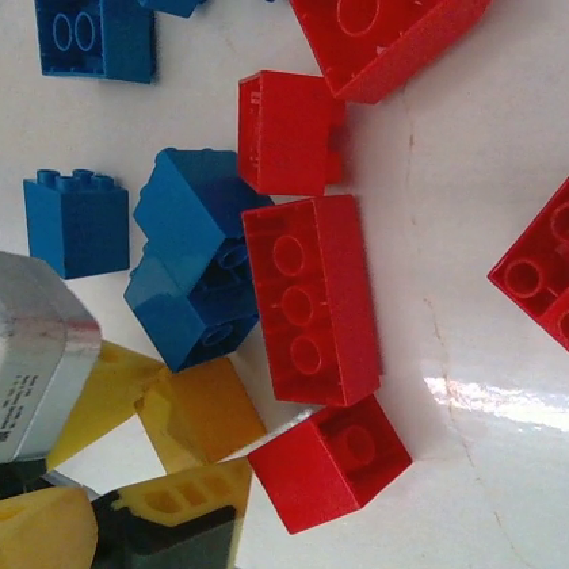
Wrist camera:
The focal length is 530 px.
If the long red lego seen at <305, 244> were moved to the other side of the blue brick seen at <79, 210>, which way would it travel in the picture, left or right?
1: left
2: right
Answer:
1
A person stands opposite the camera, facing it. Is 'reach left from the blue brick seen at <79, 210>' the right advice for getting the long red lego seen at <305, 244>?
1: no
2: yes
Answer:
2
